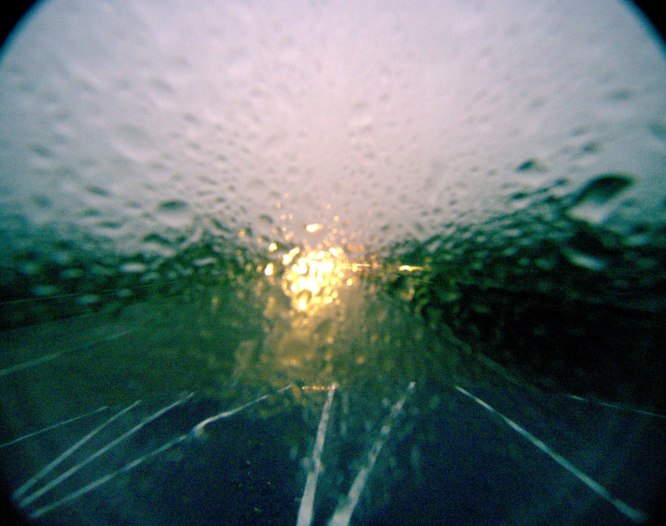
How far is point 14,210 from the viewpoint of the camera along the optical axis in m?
40.2

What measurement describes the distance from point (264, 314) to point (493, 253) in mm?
32804

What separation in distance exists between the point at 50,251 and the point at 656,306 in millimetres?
69178

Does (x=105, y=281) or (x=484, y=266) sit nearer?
(x=484, y=266)

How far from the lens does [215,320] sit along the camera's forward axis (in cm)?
734

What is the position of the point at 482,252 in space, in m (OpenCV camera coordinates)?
(22.40, -1.95, 35.32)

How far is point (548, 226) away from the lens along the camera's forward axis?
1037 inches

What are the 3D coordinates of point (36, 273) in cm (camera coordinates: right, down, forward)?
(-5156, 145, 4047)

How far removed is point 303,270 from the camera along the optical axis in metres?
31.2

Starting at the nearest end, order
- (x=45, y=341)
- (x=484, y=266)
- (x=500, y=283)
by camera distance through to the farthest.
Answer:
(x=500, y=283) < (x=45, y=341) < (x=484, y=266)

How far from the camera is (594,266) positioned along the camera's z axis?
1849 centimetres

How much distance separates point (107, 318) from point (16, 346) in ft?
9.36

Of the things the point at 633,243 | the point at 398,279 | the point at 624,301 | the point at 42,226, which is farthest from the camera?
the point at 42,226

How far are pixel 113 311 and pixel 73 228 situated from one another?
61126 millimetres

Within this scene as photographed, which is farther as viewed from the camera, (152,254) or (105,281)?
(105,281)

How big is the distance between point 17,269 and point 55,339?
2370 inches

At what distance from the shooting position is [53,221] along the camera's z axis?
155 feet

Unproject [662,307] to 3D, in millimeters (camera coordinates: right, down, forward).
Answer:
(3480, 445, 2478)

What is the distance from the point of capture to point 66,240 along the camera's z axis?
44698 millimetres

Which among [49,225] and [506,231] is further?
[49,225]

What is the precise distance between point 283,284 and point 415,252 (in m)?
51.7

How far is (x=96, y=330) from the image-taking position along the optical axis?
22.2 feet

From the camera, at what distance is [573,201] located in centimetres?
2156
